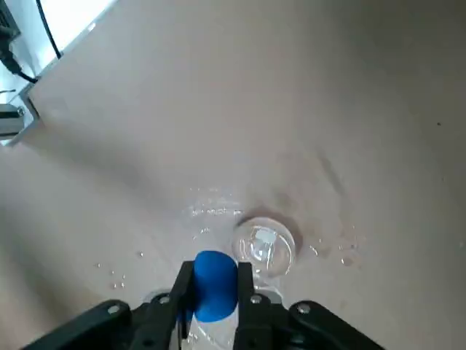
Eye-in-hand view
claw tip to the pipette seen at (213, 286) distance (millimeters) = 26
